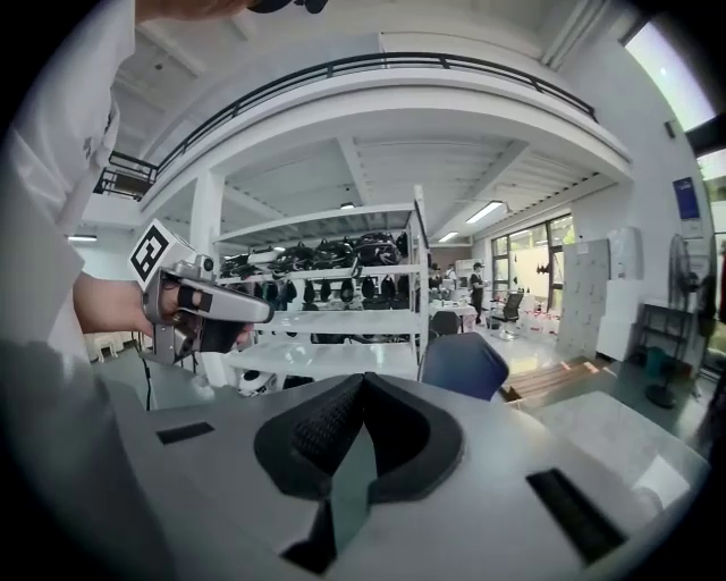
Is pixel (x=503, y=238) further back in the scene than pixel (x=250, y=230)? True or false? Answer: true
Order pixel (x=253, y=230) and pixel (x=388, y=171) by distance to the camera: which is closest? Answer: pixel (x=253, y=230)
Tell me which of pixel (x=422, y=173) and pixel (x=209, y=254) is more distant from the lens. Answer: pixel (x=422, y=173)
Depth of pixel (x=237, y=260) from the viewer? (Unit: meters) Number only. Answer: 1.46
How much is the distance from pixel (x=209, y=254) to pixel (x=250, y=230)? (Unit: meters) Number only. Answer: 0.63
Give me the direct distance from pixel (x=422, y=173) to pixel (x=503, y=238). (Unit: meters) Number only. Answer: 3.71
